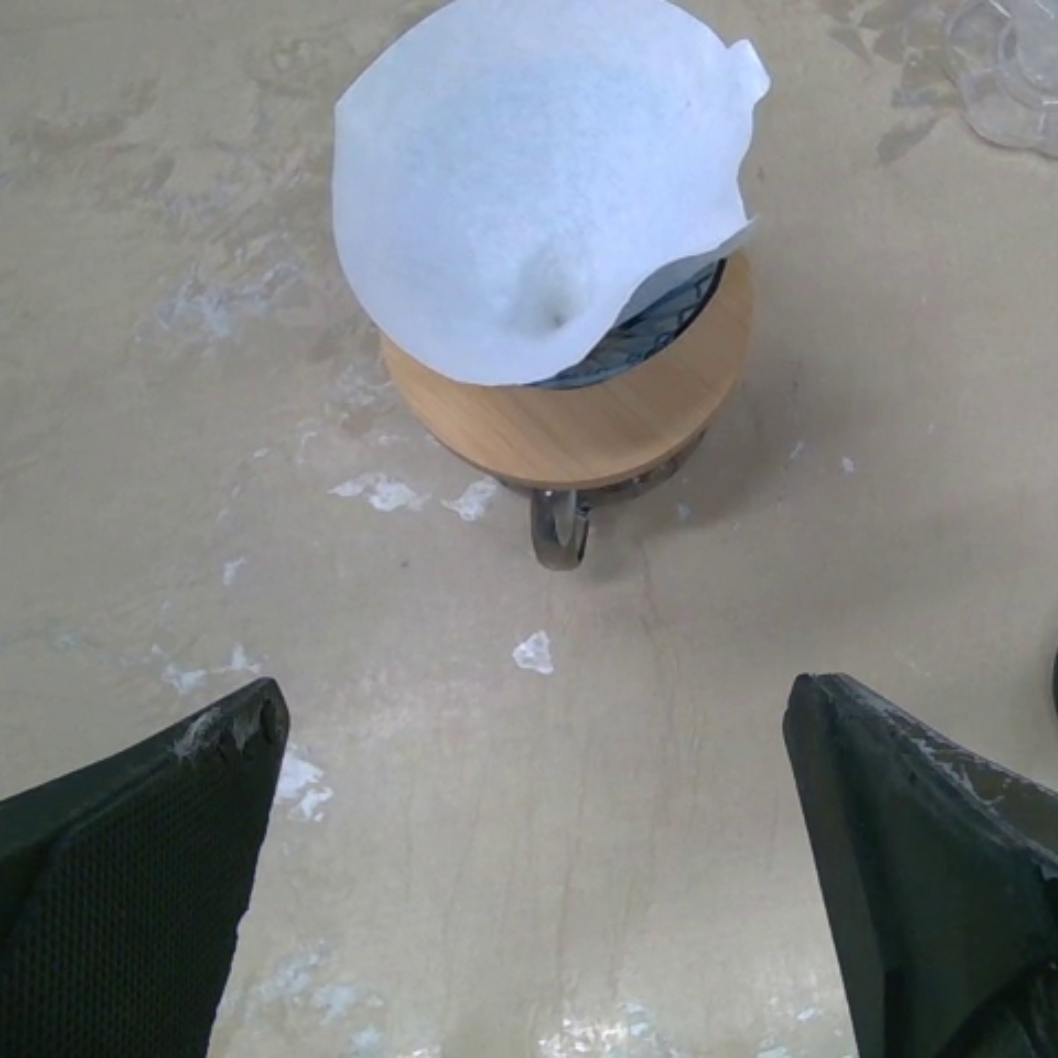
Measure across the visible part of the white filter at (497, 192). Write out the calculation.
Actual span ≈ 9.7 cm
Opposite edges: (333, 192), (739, 192)
Span in pixels = 739 − 333 = 406 px
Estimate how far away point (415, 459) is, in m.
0.404
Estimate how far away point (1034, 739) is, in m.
0.374
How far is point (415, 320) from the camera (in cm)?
22.5
